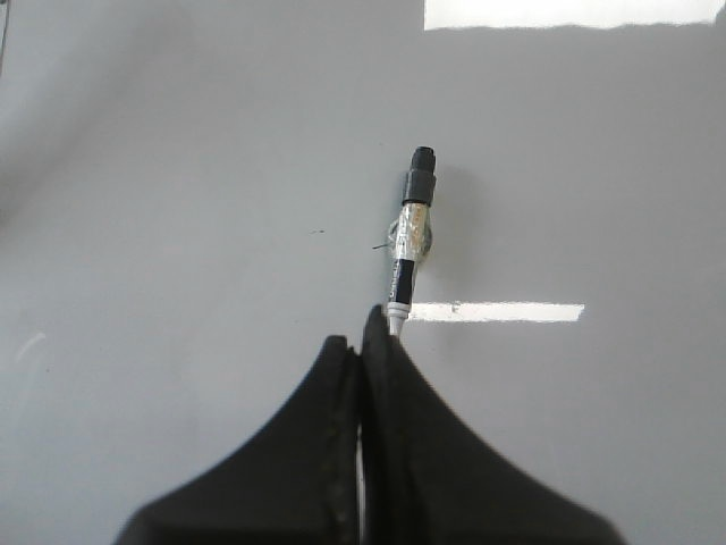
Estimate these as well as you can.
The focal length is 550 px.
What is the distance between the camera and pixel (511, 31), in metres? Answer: 0.414 metres
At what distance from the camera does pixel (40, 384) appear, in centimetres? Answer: 36.4 centimetres
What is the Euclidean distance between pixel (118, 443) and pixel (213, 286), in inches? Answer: 4.5 inches
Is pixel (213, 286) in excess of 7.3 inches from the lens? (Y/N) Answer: Y
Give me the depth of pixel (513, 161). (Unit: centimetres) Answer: 39.5 centimetres
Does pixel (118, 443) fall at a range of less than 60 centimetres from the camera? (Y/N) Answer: Y
